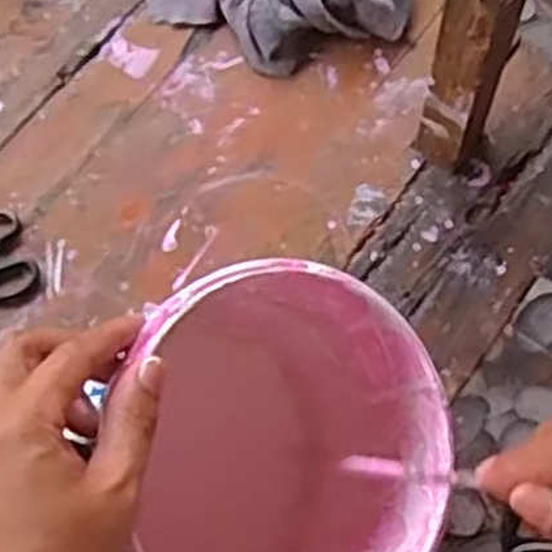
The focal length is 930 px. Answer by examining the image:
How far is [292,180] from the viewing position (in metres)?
0.721

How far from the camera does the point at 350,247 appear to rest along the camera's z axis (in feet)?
2.278

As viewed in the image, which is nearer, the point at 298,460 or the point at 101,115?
the point at 298,460

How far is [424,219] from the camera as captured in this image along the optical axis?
0.702m

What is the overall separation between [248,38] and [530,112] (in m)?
0.235

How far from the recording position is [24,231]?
0.709 metres

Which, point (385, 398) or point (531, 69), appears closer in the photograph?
point (385, 398)

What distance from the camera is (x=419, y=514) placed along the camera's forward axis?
48.2cm

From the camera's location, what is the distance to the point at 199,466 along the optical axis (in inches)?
23.54

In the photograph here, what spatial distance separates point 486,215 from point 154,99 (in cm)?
27.9

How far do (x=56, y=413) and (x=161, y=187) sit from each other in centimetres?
37.6

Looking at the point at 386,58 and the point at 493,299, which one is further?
the point at 386,58

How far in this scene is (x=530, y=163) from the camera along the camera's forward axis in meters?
0.716

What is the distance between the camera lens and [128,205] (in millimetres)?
714

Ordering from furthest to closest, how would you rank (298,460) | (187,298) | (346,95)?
(346,95)
(298,460)
(187,298)

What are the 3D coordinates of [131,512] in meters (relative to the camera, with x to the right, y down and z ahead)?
(-0.055, 0.090, 0.361)

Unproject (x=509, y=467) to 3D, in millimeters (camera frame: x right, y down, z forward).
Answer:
(85, 69, 334)

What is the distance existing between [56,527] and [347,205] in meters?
0.417

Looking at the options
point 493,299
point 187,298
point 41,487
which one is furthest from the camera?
point 493,299

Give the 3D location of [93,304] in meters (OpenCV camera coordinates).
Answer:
(-0.133, 0.021, 0.686)

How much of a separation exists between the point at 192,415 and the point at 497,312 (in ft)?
0.772

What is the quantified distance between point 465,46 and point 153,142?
0.273 meters

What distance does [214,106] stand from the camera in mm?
746
